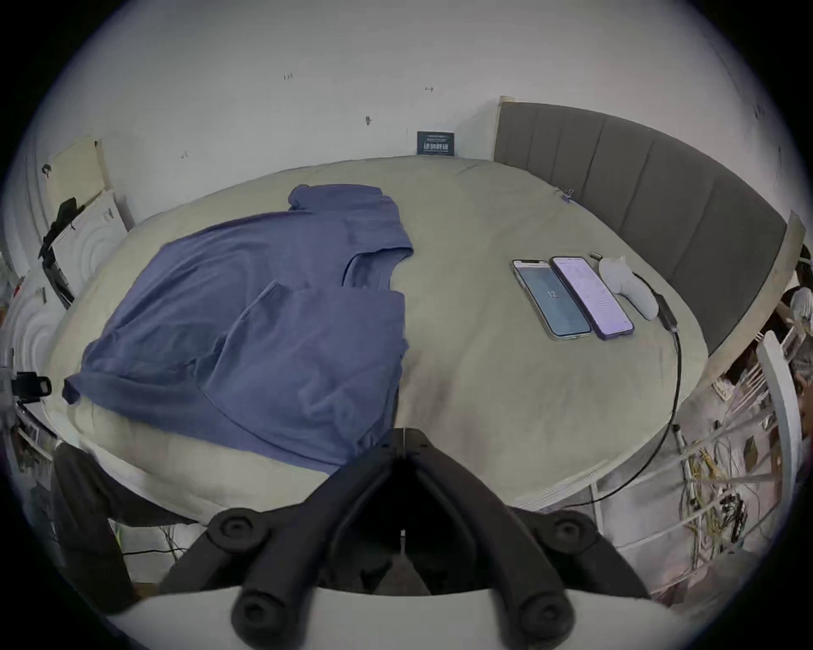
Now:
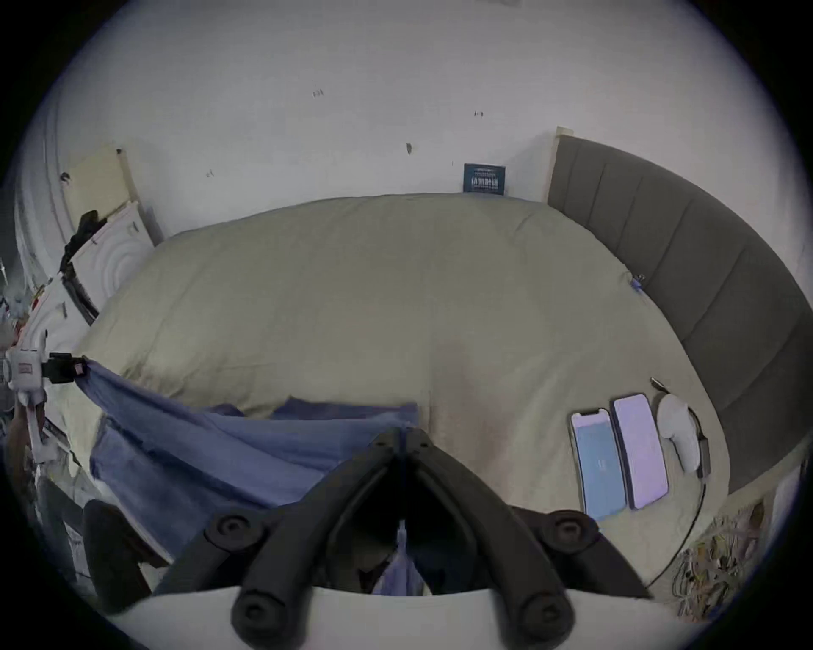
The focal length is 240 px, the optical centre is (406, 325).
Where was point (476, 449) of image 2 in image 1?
[430, 277]
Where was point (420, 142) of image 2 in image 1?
[376, 115]
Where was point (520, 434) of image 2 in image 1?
[467, 270]
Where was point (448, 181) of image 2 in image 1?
[403, 146]
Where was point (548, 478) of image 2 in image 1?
[502, 299]
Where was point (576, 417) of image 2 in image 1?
[517, 262]
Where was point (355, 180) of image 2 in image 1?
[319, 151]
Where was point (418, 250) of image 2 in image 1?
[375, 185]
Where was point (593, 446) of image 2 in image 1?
[540, 283]
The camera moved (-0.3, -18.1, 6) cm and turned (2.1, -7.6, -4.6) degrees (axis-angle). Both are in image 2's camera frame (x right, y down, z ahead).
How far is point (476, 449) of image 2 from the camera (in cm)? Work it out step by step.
In image 1: (430, 277)
Lens distortion: too large to triangulate
Estimated depth ~ 23.5 cm
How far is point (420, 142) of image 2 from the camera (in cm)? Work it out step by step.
In image 1: (376, 115)
Lens distortion: too large to triangulate
Estimated depth ~ 76.0 cm
